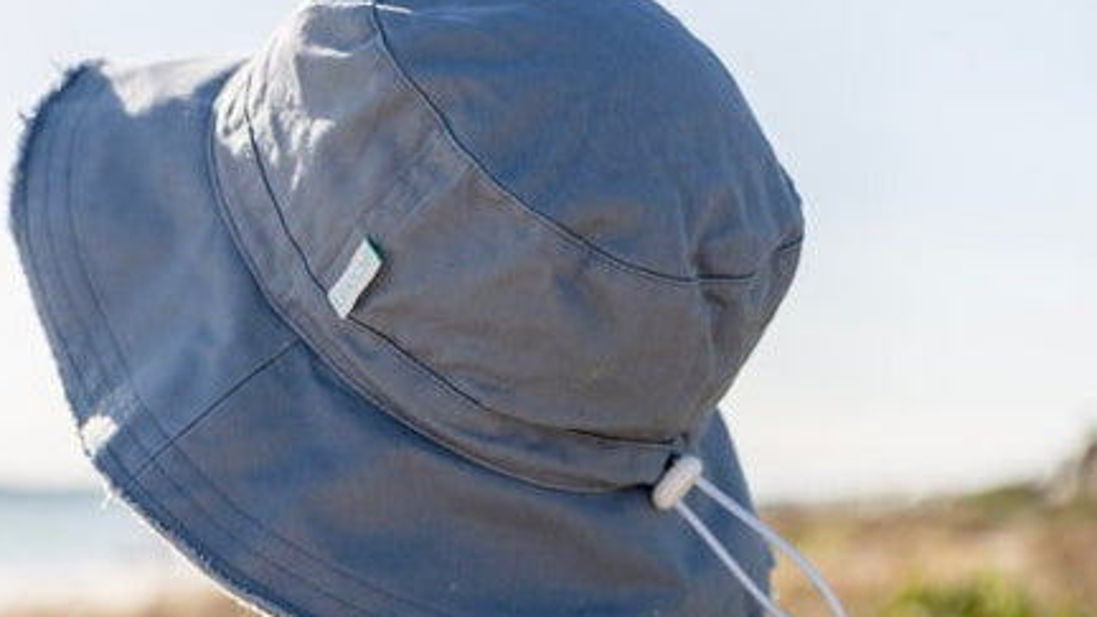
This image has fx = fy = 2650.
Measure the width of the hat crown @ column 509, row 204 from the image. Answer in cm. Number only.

16.1

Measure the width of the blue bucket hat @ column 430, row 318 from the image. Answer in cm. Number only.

29.3

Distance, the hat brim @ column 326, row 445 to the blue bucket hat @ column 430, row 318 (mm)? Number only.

55

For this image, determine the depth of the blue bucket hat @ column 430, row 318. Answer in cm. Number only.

87.9

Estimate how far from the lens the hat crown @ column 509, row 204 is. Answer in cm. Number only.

86.8

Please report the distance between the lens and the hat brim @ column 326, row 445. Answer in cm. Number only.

88.7

